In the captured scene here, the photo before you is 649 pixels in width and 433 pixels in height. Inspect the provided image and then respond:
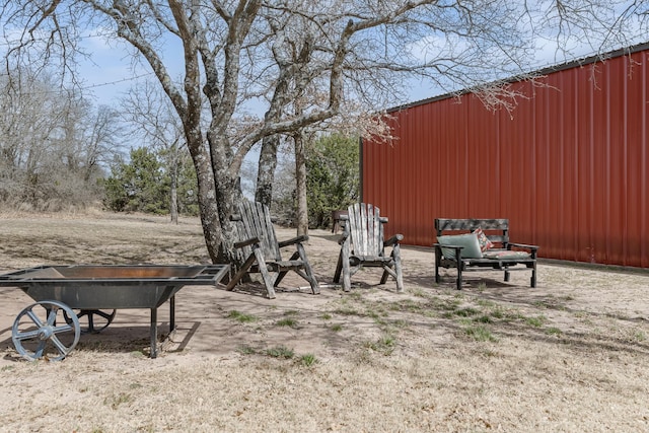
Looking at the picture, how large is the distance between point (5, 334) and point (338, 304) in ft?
9.25

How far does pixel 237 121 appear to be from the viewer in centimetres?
1366

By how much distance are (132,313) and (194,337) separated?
1095 mm

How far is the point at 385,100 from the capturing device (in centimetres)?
852

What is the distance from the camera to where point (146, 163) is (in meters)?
25.5

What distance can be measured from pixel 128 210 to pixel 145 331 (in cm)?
2349

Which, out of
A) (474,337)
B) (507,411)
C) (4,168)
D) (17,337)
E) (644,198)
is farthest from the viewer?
(4,168)

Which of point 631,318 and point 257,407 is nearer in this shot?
point 257,407

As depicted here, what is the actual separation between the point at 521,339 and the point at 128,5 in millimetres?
6256

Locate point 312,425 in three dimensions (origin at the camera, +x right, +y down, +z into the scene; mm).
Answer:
(-52, 931, 2287)

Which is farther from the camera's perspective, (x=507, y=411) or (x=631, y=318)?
(x=631, y=318)

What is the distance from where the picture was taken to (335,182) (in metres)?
19.4

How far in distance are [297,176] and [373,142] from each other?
226 centimetres

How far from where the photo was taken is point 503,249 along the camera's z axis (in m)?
7.11

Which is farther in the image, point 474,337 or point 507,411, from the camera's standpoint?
point 474,337

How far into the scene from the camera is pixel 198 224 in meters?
21.1

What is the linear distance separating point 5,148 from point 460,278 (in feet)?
71.1

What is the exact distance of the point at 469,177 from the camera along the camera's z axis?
36.9 ft

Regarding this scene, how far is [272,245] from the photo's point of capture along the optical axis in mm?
6152

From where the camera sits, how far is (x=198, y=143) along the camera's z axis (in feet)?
21.8

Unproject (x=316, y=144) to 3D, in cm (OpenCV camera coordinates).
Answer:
(-28, -267, 1903)

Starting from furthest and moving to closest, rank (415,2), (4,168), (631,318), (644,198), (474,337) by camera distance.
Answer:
1. (4,168)
2. (644,198)
3. (415,2)
4. (631,318)
5. (474,337)

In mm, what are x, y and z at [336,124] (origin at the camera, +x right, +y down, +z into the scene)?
(275, -2179, 12117)
